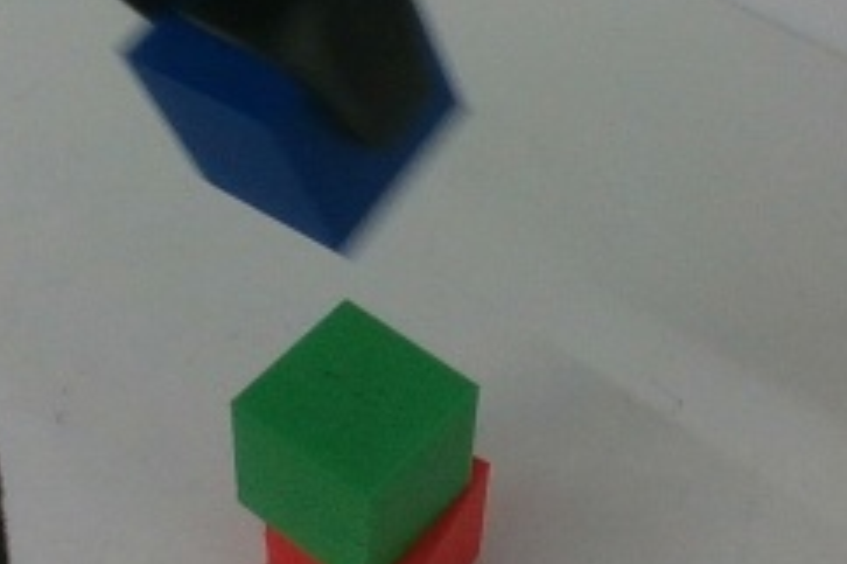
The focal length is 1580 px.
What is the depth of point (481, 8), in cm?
71.2
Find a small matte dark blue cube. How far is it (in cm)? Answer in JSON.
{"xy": [278, 159], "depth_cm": 34.3}
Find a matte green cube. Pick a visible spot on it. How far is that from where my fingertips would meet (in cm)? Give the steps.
Where the fingertips would meet: at (495, 525), depth ≈ 11.9 cm
Matte green cube: at (355, 418), depth ≈ 43.2 cm
Ahead = object depth − fingertip depth = 43.2 − 11.9 = 31.3 cm
Right of the fingertips ≈ -2.1 cm
Down from the fingertips ≈ 5.5 cm
Total distance = √(ahead² + right² + down²) = √(31.3² + (-2.1)² + 5.5²) = 31.8 cm
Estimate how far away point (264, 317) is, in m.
0.58
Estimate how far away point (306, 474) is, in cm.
43.1
